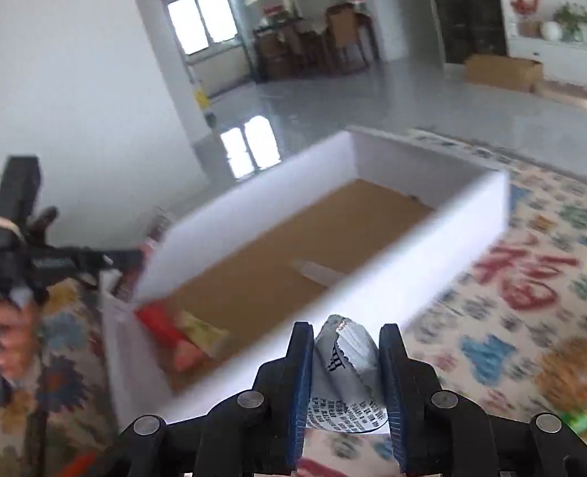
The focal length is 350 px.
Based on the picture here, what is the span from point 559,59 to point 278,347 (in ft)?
9.570

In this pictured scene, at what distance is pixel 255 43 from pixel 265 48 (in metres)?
0.286

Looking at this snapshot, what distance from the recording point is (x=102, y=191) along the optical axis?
6.086 feet

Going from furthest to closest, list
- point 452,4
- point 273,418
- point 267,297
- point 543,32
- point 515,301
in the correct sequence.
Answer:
point 452,4 > point 543,32 > point 267,297 > point 515,301 > point 273,418

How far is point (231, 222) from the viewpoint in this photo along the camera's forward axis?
536 mm

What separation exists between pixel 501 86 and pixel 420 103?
70.5 centimetres

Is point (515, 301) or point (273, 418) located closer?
point (273, 418)

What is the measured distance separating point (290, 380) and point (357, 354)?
1.01 inches

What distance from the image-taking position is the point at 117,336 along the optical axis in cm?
34.4

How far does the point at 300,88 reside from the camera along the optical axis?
3.836m

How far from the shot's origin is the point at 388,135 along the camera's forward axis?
1.621 feet

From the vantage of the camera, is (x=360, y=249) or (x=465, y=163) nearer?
(x=465, y=163)

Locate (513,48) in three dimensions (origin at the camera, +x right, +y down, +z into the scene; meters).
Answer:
(1.765, -1.617, 2.116)

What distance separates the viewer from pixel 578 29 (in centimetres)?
156.2

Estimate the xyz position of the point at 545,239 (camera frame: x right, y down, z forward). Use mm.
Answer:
(321, 1, 357)

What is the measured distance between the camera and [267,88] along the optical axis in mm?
4442

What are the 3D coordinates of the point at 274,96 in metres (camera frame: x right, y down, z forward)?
(-0.266, -1.712, 3.926)

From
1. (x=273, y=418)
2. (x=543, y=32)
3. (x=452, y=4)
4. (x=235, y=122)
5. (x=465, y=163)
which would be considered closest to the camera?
(x=273, y=418)

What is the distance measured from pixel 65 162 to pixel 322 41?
3228mm

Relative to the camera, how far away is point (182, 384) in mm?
370

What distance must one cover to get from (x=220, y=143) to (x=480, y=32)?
259.1cm

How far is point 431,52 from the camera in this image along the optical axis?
11.738ft

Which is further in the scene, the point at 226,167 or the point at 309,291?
the point at 226,167
